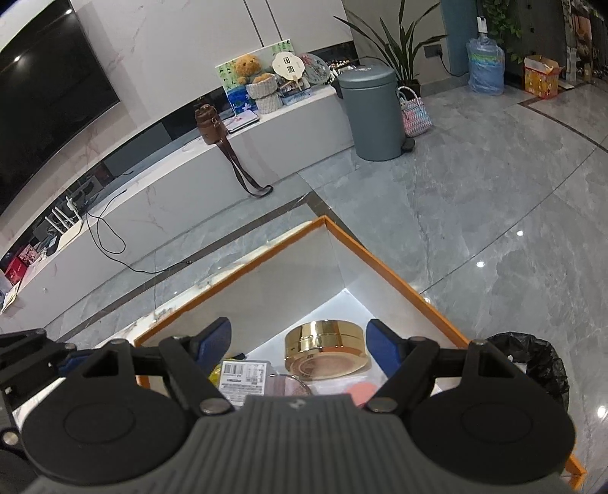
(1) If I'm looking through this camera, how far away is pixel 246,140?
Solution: 1.121 m or so.
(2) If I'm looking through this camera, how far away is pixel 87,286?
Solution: 1.191 m or so.
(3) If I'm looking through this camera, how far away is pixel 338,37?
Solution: 1.154 m or so.
